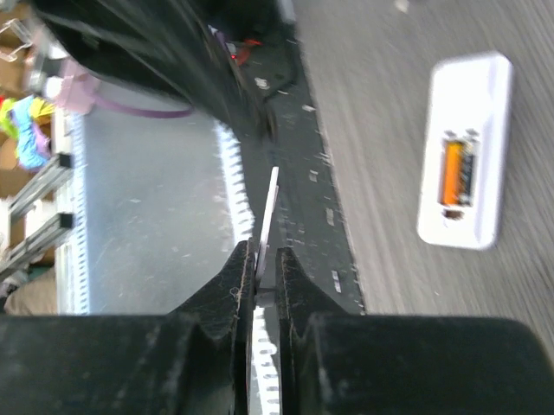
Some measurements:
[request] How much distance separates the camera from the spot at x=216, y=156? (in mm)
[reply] 435 mm
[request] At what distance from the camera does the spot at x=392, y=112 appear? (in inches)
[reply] 12.2 in
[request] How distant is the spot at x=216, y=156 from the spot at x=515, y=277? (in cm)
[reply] 31.4 cm
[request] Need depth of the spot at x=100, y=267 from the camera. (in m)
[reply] 0.575 m
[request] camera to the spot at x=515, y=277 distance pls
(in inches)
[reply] 9.6 in
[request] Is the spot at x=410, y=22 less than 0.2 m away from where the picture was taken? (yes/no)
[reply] No
